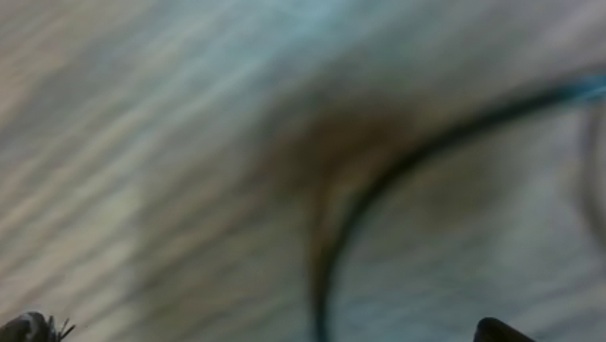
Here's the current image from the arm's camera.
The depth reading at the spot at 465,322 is 13.6 cm.
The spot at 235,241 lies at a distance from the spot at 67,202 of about 5.3 cm.
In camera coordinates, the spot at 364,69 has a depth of 12.7 cm.
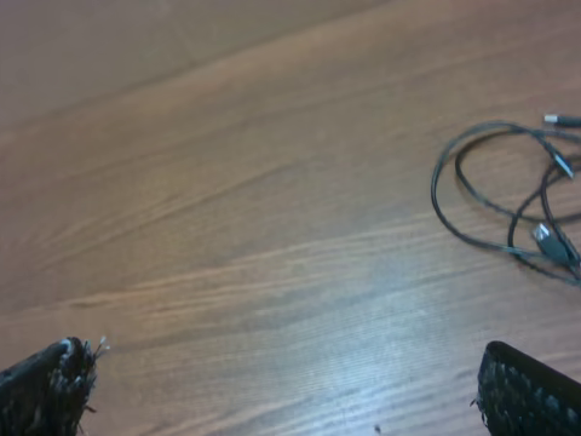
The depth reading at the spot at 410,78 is 53.4 cm.
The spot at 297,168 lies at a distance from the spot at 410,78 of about 20.2 cm.
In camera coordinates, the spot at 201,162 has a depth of 56.4 cm.
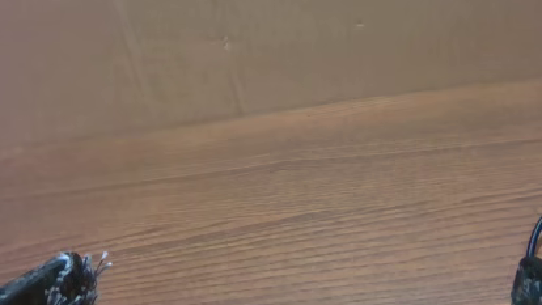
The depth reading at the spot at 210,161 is 55.4 cm.
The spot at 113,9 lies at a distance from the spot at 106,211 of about 29.4 cm.
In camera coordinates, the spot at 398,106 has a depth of 57.1 cm.
